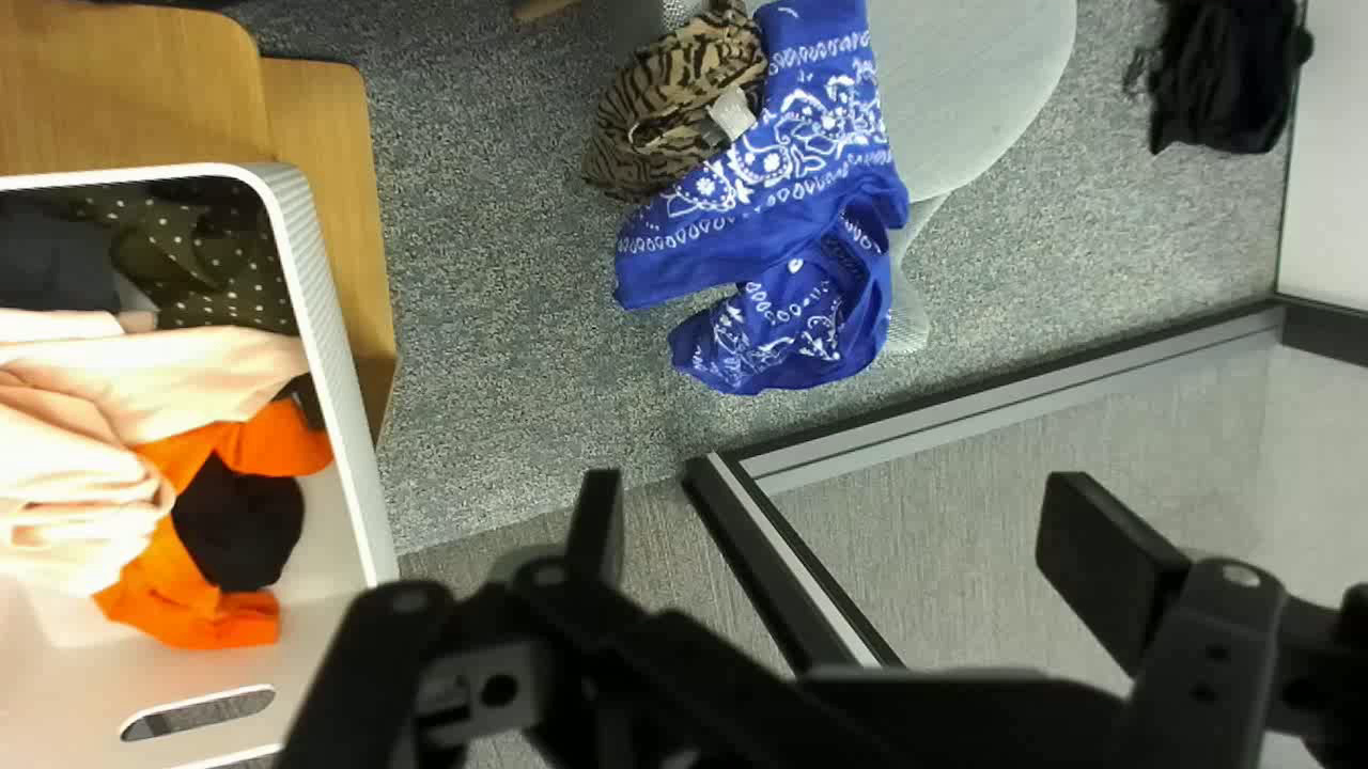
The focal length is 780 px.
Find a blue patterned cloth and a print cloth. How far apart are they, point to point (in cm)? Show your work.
Blue patterned cloth: at (772, 222), depth ~ 49.9 cm
Print cloth: at (657, 135), depth ~ 48.2 cm
Gap across the image ~ 8.8 cm
Depth gap = 49.9 - 48.2 = 1.7 cm
Straight-line distance = sqrt(gap across the image**2 + depth gap**2) = sqrt(8.8**2 + 1.7**2) = 9.0 cm
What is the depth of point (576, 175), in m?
1.264
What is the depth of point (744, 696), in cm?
8.3
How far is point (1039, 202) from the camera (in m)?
1.489
